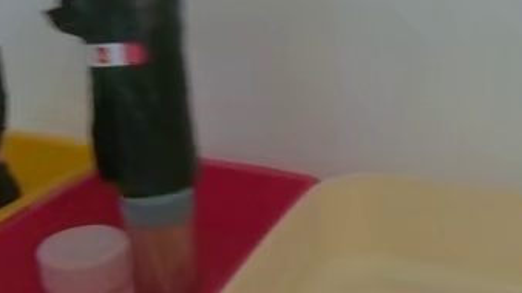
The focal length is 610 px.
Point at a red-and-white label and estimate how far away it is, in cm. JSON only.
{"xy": [102, 56], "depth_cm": 32.4}
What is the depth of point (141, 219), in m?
0.39
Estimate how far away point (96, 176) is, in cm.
47.6
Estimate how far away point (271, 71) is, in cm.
52.1
